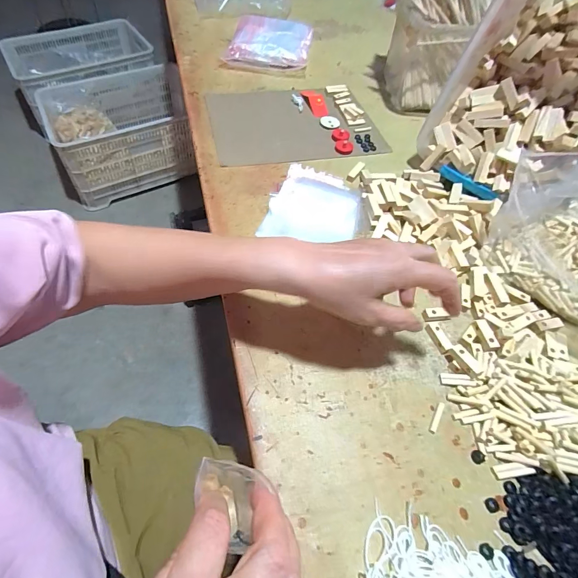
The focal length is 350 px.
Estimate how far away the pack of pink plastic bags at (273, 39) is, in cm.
78.9
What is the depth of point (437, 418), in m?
0.33
